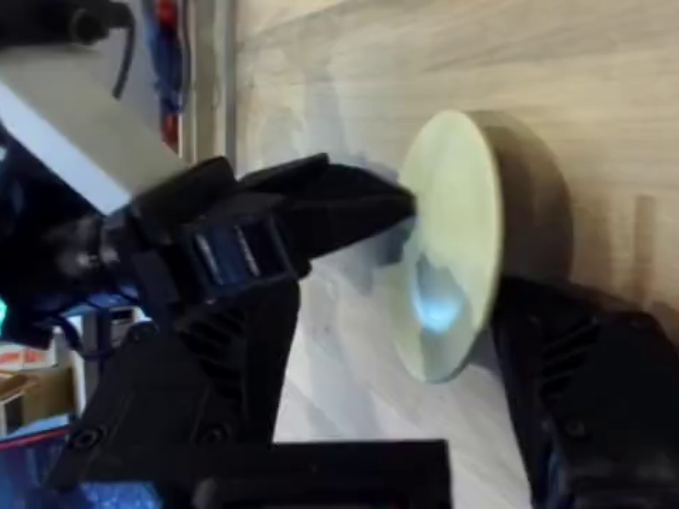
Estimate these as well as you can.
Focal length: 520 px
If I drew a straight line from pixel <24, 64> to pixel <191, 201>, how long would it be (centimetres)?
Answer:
around 10.0 cm
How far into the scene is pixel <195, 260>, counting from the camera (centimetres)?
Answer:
around 24.5 cm
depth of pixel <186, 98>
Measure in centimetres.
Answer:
around 49.9 cm
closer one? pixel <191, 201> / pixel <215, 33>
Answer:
pixel <191, 201>
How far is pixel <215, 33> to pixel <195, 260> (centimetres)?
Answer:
around 34.1 cm
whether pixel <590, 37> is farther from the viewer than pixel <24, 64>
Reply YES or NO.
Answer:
NO
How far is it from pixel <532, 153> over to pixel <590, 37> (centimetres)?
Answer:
around 4.5 cm
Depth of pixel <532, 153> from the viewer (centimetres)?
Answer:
around 19.4 cm
